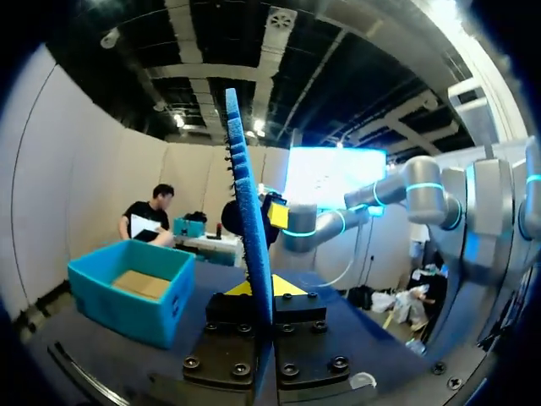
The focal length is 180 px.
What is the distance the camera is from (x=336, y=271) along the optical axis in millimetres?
2190

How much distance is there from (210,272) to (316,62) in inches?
163.99

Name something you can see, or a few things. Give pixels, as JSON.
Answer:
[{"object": "insole", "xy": [249, 228]}]

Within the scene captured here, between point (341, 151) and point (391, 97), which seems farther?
point (391, 97)

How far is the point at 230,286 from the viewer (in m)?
0.693

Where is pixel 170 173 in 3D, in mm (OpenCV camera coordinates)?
(-1486, -504, 2377)

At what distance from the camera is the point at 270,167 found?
2259mm

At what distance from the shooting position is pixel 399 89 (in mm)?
2730

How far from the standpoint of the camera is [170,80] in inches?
130.60

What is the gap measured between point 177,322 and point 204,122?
6.218 metres

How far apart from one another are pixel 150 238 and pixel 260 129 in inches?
205.17

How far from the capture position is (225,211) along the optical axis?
326 millimetres

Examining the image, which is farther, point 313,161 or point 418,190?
point 313,161

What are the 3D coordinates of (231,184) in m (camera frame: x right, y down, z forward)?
(-0.504, -0.300, 2.348)

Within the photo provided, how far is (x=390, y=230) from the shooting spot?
221.6 cm

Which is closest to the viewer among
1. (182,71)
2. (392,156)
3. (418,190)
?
(418,190)

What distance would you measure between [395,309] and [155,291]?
7.919ft

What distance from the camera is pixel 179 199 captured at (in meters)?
2.351
